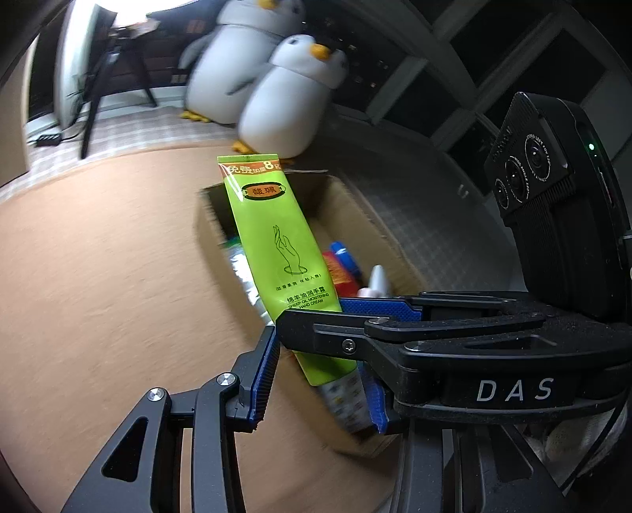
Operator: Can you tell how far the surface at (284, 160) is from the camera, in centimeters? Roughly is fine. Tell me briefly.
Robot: From the lens, the surface at (284, 160) is about 36 cm away.
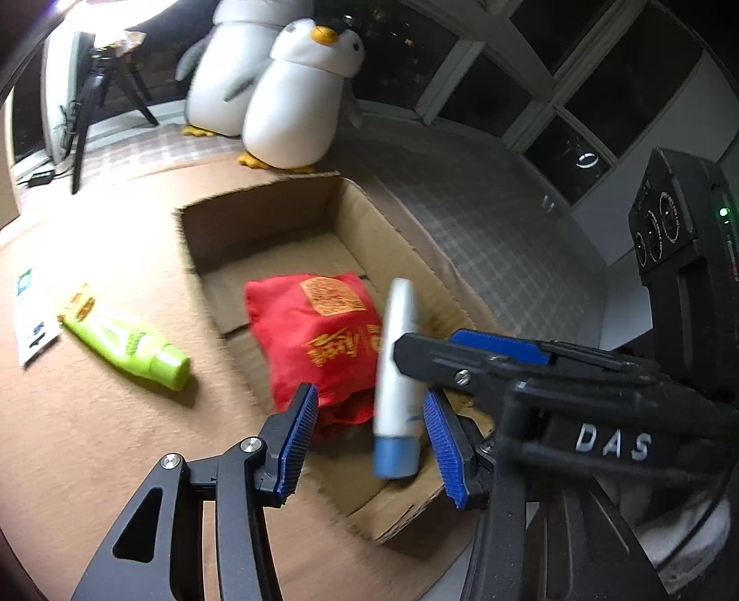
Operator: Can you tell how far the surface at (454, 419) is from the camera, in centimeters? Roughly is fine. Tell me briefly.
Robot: From the lens, the surface at (454, 419) is about 9 cm away.
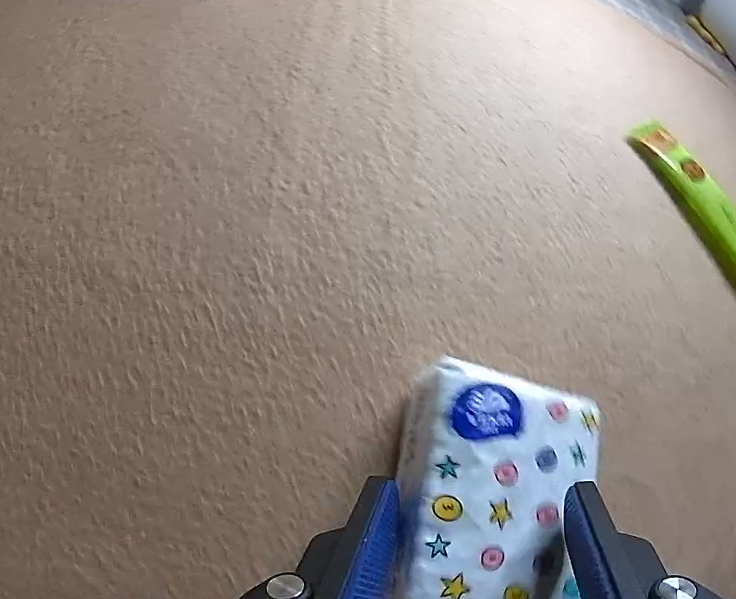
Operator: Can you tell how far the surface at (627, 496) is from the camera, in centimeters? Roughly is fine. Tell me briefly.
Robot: From the lens, the surface at (627, 496) is about 15 cm away.
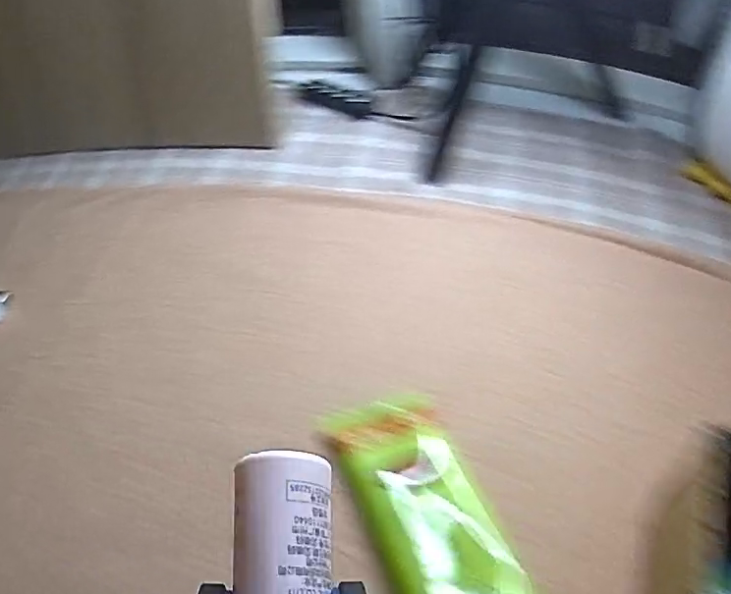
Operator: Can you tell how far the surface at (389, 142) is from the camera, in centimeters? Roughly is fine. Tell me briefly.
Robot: From the lens, the surface at (389, 142) is about 42 cm away.
